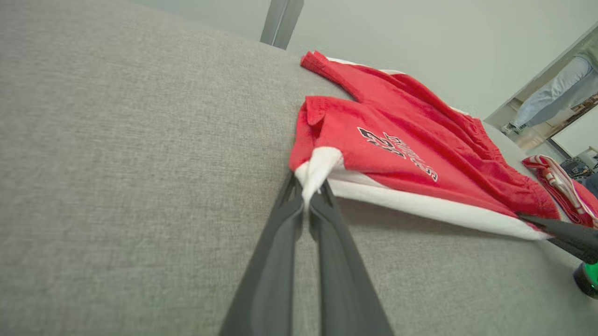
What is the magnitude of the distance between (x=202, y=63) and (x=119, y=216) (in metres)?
0.153

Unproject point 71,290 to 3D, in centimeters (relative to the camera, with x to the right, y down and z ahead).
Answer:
(-8.9, 5.1, 8.3)

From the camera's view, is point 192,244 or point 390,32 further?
point 390,32

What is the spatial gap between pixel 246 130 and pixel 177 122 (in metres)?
0.046

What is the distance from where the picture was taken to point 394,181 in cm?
16.6

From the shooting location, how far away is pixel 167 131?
0.143 m

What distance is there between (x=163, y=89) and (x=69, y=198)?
96mm

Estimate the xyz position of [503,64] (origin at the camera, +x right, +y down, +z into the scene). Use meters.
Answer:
(0.733, -0.346, 0.784)

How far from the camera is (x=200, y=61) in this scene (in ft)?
0.673

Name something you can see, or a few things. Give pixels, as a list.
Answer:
- person (555, 88)

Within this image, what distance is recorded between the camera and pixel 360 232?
0.505 feet

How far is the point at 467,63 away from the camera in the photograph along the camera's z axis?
75.6cm

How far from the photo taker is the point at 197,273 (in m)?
0.104

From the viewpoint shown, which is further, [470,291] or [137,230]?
[470,291]

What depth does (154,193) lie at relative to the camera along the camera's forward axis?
0.384 feet

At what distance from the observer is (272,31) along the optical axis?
22.89 inches

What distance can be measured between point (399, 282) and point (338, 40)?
0.638 m

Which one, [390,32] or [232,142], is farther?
[390,32]
